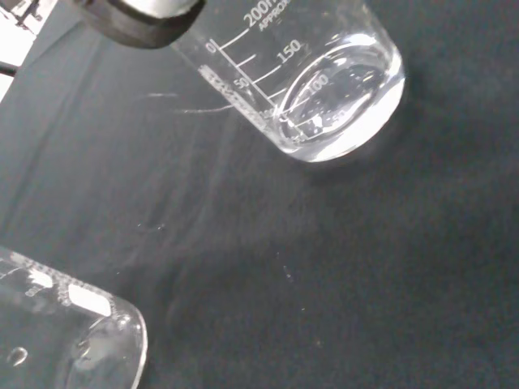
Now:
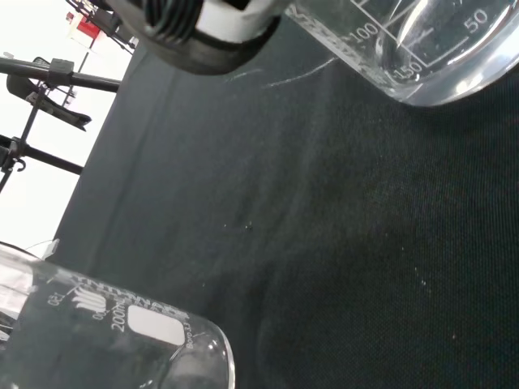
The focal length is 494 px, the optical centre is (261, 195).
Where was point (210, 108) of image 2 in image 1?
[124, 118]
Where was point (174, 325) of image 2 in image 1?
[104, 301]
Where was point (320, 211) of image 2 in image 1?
[222, 222]
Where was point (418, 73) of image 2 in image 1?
[297, 139]
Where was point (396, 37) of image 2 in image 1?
[286, 117]
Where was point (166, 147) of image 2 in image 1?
[76, 147]
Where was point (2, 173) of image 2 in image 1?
out of view
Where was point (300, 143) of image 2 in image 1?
[208, 166]
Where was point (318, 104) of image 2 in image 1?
[224, 138]
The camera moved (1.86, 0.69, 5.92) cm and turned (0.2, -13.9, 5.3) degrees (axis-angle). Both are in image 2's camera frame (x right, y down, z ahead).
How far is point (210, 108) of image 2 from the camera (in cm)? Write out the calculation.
Same point in image 1: (124, 118)
Lens distortion: small
Corrected for the turn = (124, 118) rotated by (-0.2, 13.9, -5.3) degrees = (241, 130)
Disparity in x = 241 − 210 = 31 px
Pixels from centre = 241 − 261 = -20 px
Depth = (focal length × move right − pixels from centre × move ahead) / disparity = (494 × 1.86 − (-20) × 5.92) / 31 = (918.84 − (-118.4)) / 31 = 1037.24 / 31 = 33.5 cm
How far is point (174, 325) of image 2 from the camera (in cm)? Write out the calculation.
Same point in image 1: (104, 301)
Lens distortion: small
Corrected for the turn = (104, 301) rotated by (-0.2, 13.9, -5.3) degrees = (238, 306)
Disparity in x = 238 − 174 = 64 px
Pixels from centre = 238 − 261 = -23 px
Depth = (focal length × move right − pixels from centre × move ahead) / disparity = (494 × 1.86 − (-23) × 5.92) / 64 = (918.84 − (-136.16)) / 64 = 1055 / 64 = 16.5 cm
